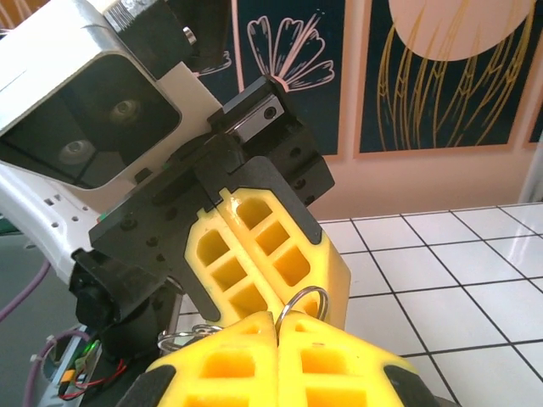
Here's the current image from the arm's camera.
1. For my depth test, please say which of pixel column 403, row 259 and pixel column 174, row 259 is the farther object.
pixel column 403, row 259
2. Depth reading at pixel column 83, row 253, in inches?
12.4
3. Guess how far pixel column 371, row 177 is from the lens. (Unit: inches)
26.6
4. Say which is more distant from the camera: pixel column 478, row 112 or pixel column 155, row 297.
pixel column 478, row 112
5. Estimate the camera's range to pixel column 197, row 262. (Unit: inches)
4.6
6. What's the as-the-crow-flies distance from pixel column 403, row 259 to pixel column 197, row 262, in inches?
19.1
